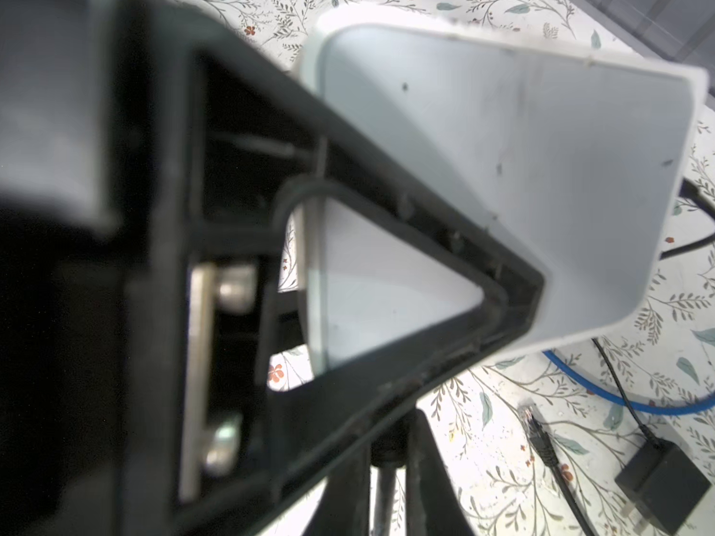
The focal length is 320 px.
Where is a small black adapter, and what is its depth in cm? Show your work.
Pixel: (660, 480)
Opposite edges: (639, 512), (687, 456)
Size in the image = sqrt((687 - 639)**2 + (512 - 456)**2) = 74 px
Actual size ~ 5.3 cm
Depth = focal length * actual size / size in the image = 320 * 5.3 / 74 = 22.9 cm
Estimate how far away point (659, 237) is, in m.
0.09
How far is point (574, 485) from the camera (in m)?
0.26
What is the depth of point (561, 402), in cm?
27.6
